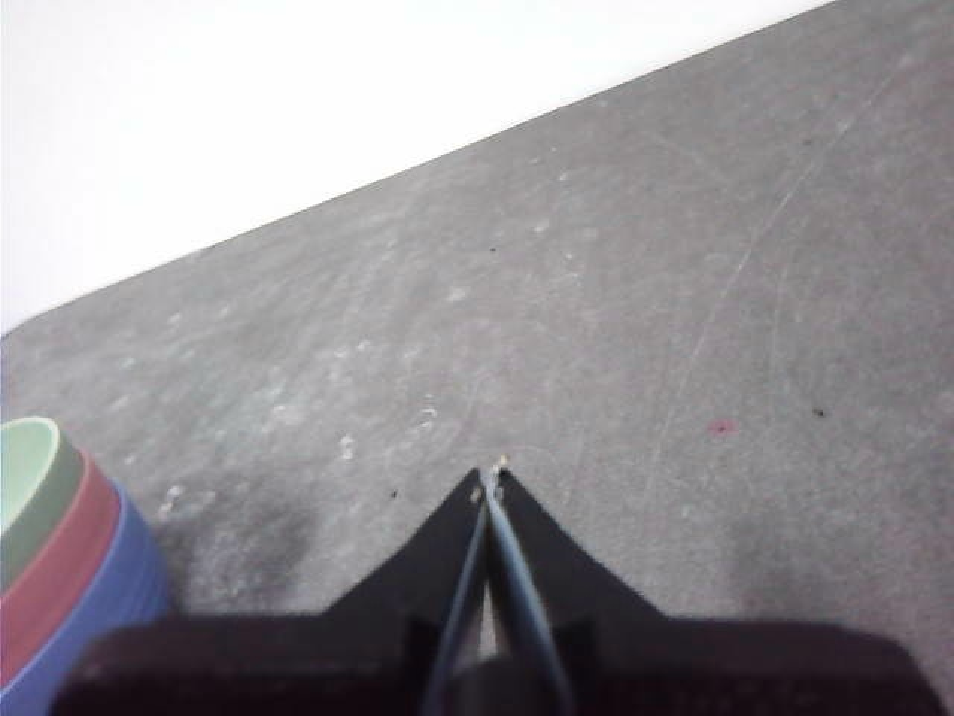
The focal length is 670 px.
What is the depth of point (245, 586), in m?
0.326
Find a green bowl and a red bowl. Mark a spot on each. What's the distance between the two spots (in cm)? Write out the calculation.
Green bowl: at (40, 476), depth: about 24.6 cm
Red bowl: at (48, 588), depth: about 23.5 cm
Difference across the image: about 3.8 cm
Depth difference = 24.6 - 23.5 = 1.1 cm
Total distance = sqrt(difference across the image^2 + depth difference^2) = sqrt(3.8^2 + 1.1^2) = 4.0 cm
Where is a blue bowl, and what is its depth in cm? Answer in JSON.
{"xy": [127, 592], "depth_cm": 26.3}
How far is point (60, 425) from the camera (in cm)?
58.8
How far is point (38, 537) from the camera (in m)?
0.237
